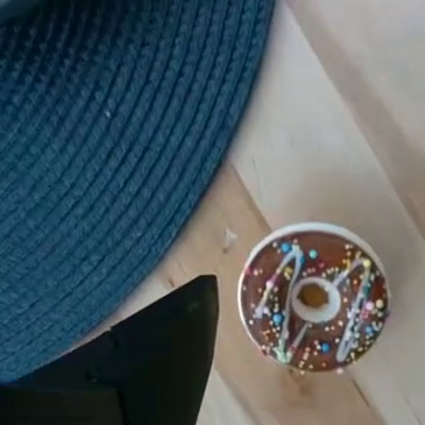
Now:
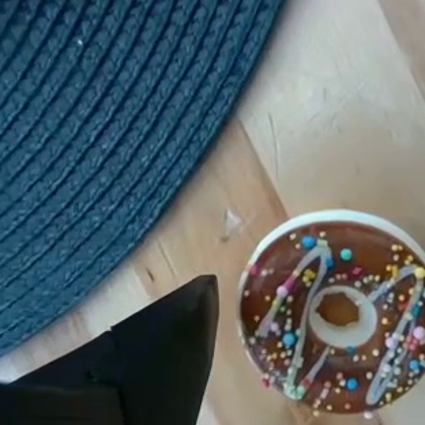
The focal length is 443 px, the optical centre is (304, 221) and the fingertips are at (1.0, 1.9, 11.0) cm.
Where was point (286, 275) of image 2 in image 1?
[272, 273]
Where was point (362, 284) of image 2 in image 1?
[326, 275]
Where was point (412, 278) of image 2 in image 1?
[361, 267]
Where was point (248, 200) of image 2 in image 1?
[241, 221]
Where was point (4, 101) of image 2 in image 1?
[53, 161]
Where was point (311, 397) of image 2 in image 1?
[296, 360]
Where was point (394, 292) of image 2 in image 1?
[349, 278]
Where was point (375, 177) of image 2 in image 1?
[333, 197]
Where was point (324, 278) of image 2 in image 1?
[299, 272]
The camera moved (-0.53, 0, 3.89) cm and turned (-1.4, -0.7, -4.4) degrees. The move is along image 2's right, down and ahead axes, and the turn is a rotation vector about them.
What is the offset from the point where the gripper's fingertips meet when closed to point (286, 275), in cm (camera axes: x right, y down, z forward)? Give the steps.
Match in image 1: (272, 273)
Lens distortion: small
Without the rotation = (272, 273) rotated by (1.4, 0.7, 4.4) degrees = (274, 260)
Shift in y = 260 − 275 = -15 px
Pixels from centre = 260 − 221 = 39 px
Depth = (focal length × move down − pixels from centre × move ahead) ÷ shift = (443 × 0 − 39 × 3.89) ÷ (-15) = (0 − 151.71) ÷ (-15) = -151.71 ÷ (-15) = 10.1 cm
Right of the camera = (x − centre x) × depth ÷ focal length = (286 − 304) × 10.1 ÷ 443 = -0.4 cm
Down from the camera = (y − centre y) × depth ÷ focal length = (275 − 221) × 10.1 ÷ 443 = 1.2 cm
Offset = (right, down, depth) − fingertips = (-0.4, 1.2, 10.1) − (1.0, 1.9, 11.0) = (-1.4, -0.7, -0.9) cm
Between the fingers? yes
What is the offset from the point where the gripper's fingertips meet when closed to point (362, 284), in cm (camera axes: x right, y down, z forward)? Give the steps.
Match in image 1: (326, 275)
Lens distortion: small
Without the rotation = (326, 275) rotated by (1.4, 0.7, 4.4) degrees = (328, 266)
Shift in x = 328 − 362 = -34 px
Pixels from centre = 328 − 304 = 24 px
Depth = (focal length × move right − pixels from centre × move ahead) ÷ shift = (443 × (-0.53) − 24 × 3.89) ÷ (-34) = (-234.79 − 93.36) ÷ (-34) = -328.15 ÷ (-34) = 9.7 cm
Right of the camera = (x − centre x) × depth ÷ focal length = (362 − 304) × 9.7 ÷ 443 = 1.3 cm
Down from the camera = (y − centre y) × depth ÷ focal length = (284 − 221) × 9.7 ÷ 443 = 1.4 cm
Offset = (right, down, depth) − fingertips = (1.3, 1.4, 9.7) − (1.0, 1.9, 11.0) = (0.3, -0.5, -1.3) cm
Between the fingers? yes
